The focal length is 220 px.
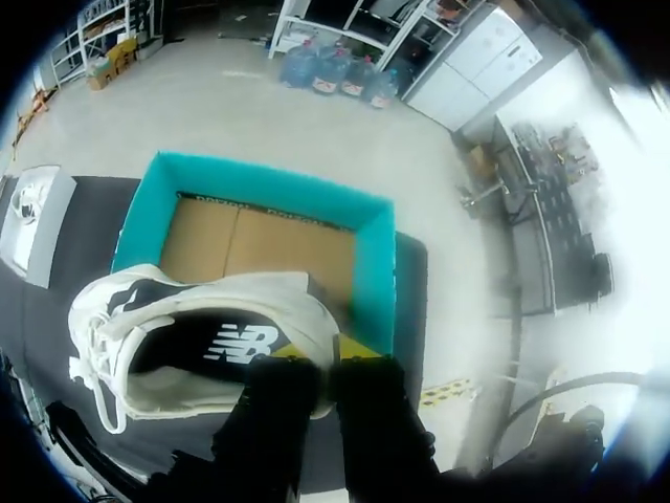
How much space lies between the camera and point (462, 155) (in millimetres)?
2247

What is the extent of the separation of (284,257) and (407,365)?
1.254 feet

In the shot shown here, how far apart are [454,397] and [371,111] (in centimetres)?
276.5

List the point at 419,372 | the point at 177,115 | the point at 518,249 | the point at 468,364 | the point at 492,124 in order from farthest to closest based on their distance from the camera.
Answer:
the point at 518,249 > the point at 492,124 > the point at 468,364 > the point at 177,115 > the point at 419,372

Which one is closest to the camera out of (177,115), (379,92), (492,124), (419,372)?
(419,372)

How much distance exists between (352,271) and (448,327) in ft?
4.83

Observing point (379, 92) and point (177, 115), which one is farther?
point (379, 92)

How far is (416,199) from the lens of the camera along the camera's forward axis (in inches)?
67.00

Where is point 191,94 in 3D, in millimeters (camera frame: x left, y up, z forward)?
(1203, 1394, 1277)

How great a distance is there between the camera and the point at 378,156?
1.69 meters

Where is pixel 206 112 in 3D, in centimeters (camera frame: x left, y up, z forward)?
(96.1, 111.6, 129.1)

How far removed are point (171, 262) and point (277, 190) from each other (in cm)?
24.7

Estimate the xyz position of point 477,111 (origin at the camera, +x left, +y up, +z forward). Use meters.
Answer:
(-1.861, 1.768, 1.844)

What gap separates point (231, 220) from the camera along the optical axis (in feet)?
1.33

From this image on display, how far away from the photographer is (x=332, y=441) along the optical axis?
352mm

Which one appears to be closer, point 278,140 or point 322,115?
point 278,140

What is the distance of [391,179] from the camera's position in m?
1.67

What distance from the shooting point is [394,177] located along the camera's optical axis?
1.69 meters

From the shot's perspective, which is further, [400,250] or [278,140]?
[278,140]

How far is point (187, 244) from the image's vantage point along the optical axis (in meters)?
0.36

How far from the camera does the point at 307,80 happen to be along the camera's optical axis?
5.034ft

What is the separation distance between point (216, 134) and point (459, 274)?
2.23 m

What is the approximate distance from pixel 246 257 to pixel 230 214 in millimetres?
94
